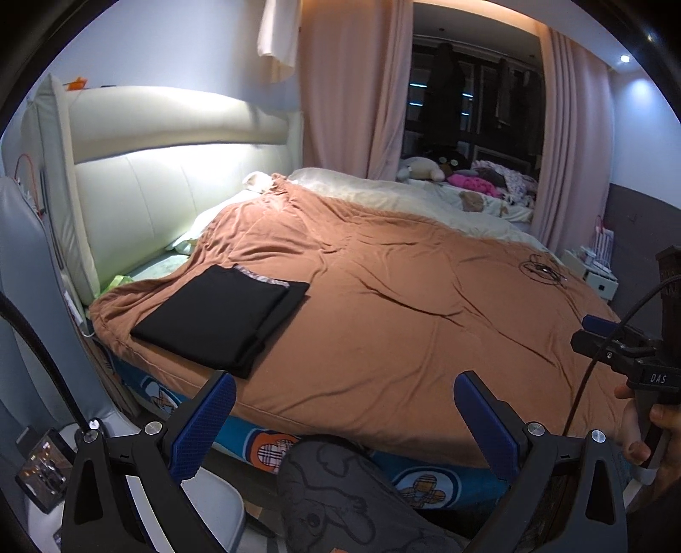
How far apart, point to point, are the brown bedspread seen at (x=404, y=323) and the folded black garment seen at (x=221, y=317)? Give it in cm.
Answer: Roughly 37.5 cm in a straight line.
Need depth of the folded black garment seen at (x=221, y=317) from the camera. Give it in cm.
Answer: About 46.8 cm from the camera.
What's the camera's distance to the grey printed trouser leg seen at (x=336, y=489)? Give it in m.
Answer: Approximately 0.271 m.
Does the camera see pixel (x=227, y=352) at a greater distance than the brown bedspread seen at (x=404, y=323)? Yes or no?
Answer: No.
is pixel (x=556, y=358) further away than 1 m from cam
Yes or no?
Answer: No.
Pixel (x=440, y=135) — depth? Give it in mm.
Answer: 1734 mm from the camera.
